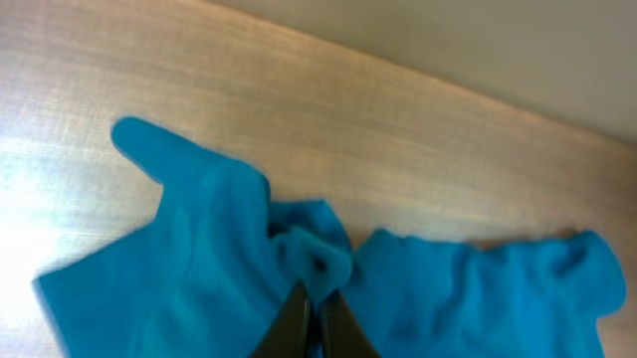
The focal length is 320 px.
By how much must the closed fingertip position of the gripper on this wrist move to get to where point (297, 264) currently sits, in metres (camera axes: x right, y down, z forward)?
(-0.019, 0.041, 0.190)

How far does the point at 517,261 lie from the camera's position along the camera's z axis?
36.5cm

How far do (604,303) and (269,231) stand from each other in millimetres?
414

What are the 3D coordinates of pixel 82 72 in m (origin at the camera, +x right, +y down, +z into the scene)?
(-0.205, -0.093, 0.276)

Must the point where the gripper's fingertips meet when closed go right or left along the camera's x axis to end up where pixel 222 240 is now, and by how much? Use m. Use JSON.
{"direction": "left", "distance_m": 0.080}

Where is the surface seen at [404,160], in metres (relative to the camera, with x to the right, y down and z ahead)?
(0.097, -0.021, 0.368)

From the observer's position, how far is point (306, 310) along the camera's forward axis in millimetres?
74

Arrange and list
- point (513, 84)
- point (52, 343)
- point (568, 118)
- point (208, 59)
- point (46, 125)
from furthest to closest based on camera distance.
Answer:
point (568, 118), point (513, 84), point (208, 59), point (46, 125), point (52, 343)

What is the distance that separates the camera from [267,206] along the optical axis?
0.291 metres

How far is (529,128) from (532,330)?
0.868 feet

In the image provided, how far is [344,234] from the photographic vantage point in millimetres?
322

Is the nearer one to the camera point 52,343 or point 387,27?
point 52,343

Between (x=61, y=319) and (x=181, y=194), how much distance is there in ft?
0.403

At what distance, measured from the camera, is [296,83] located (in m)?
0.342

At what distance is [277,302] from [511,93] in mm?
402

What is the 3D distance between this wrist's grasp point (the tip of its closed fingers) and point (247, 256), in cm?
19.0

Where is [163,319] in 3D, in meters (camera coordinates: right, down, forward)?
(-0.122, 0.110, 0.252)

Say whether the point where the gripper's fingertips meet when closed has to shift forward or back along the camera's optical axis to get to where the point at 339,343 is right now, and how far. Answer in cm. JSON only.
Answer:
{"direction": "back", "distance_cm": 3.6}

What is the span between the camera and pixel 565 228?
1.426 ft

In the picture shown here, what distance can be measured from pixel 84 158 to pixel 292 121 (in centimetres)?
18.4

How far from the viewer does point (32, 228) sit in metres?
0.242

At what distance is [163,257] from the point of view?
10.43 inches

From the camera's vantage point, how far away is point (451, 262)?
34.6 cm

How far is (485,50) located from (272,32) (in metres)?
0.234

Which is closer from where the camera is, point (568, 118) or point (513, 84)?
point (513, 84)

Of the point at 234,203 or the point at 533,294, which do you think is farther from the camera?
the point at 533,294

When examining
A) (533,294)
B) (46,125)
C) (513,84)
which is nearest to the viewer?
(46,125)
